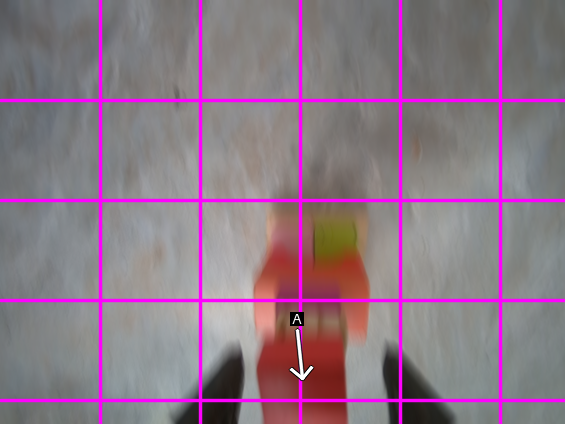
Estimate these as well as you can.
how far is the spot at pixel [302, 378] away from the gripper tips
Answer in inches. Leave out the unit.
0.6
